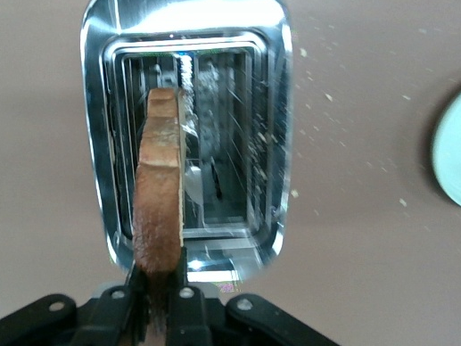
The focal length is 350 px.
<question>4.6 cm of clearance, enough for the slice?</question>
<answer>Yes</answer>
<question>Work out how far the toaster is from the camera's viewpoint. Measure in centimetres. Digits only.</question>
<answer>24.6</answer>
<question>How far would I have to move to get from the slice near (x=160, y=186) to the toaster near (x=97, y=96) in a straight line, in centimetres? Digits only.</question>
<answer>12.5</answer>
<question>So how far away from us is the slice in this picture, in centimetres? Digits only.</question>
<answer>14.3</answer>
